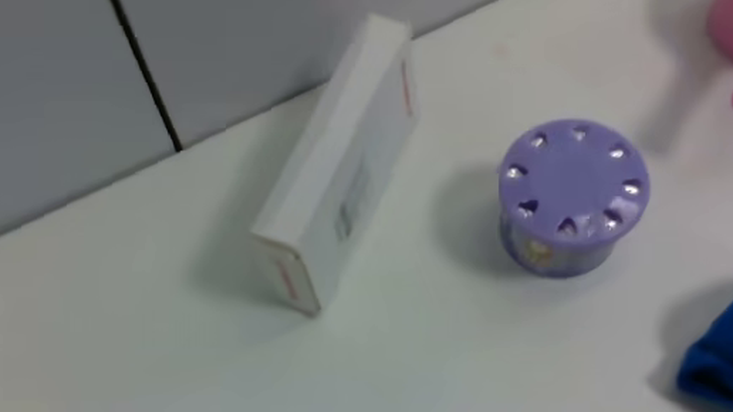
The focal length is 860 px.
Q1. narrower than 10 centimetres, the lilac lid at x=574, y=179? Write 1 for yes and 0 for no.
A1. 1

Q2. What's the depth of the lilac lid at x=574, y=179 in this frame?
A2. 440 millimetres.

